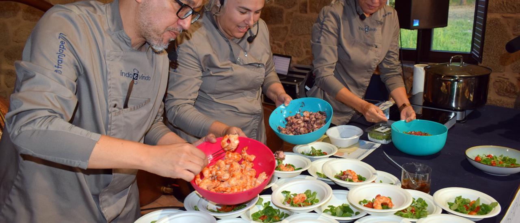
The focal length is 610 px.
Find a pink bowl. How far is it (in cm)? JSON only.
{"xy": [259, 166], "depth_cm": 196.6}
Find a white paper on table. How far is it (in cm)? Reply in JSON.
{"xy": [354, 149], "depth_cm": 232.0}
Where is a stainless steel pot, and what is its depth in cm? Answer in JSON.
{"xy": [456, 85], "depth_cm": 251.6}
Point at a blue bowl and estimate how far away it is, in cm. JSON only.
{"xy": [299, 108], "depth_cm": 237.7}
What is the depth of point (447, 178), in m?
2.087
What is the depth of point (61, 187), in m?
1.844
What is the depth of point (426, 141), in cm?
220.4
